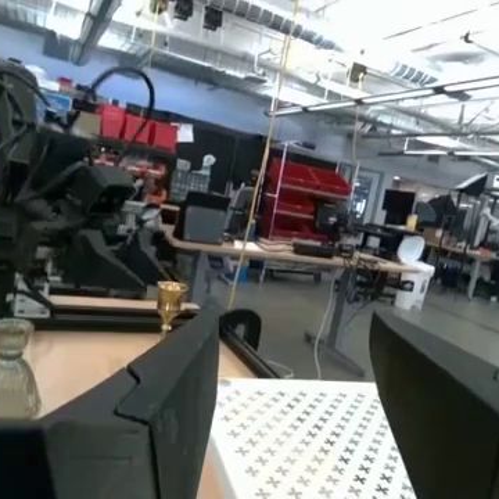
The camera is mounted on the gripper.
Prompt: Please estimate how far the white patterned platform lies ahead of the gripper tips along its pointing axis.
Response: 10.0 cm

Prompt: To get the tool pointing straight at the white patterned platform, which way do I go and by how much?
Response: 2.0 cm right, 13.3 cm down

